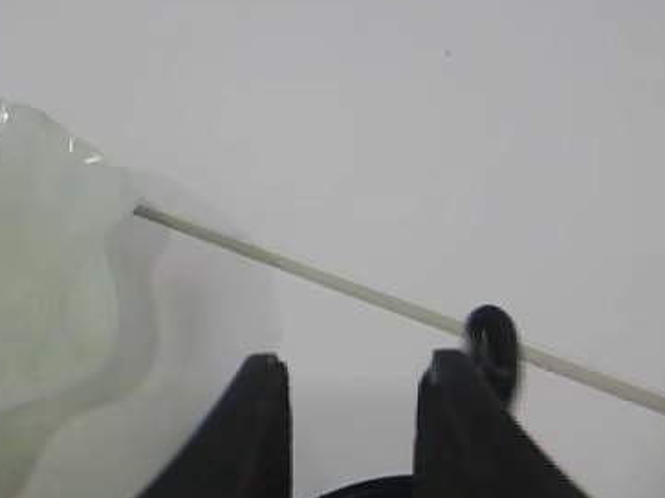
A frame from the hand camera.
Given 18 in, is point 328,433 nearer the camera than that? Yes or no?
yes

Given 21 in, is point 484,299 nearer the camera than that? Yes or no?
yes

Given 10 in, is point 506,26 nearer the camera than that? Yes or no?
no

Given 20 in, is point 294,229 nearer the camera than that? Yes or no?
yes

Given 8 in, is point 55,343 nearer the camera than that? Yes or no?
no

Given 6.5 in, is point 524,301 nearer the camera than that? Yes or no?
no

